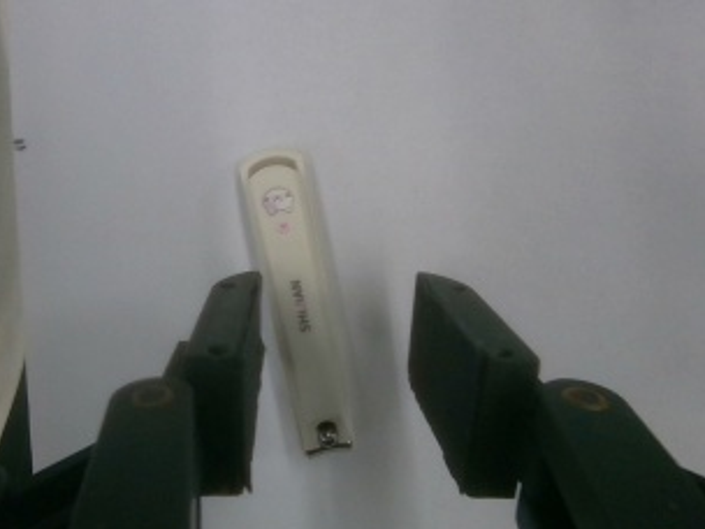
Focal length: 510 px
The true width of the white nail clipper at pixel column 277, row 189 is 1.6 centimetres.
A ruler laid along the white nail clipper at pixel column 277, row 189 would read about 7.1 centimetres.
